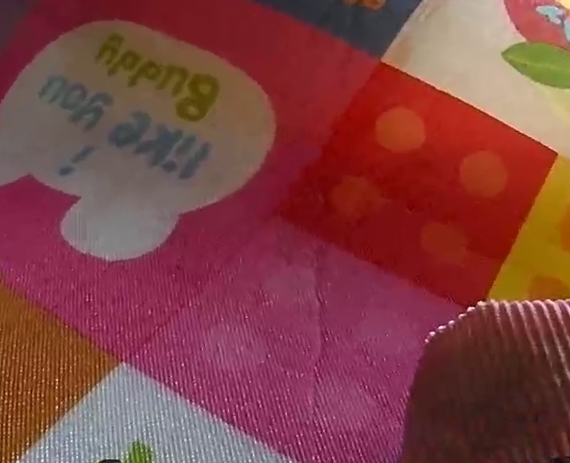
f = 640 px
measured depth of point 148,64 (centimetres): 31.9
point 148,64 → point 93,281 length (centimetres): 12.9
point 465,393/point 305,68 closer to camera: point 465,393
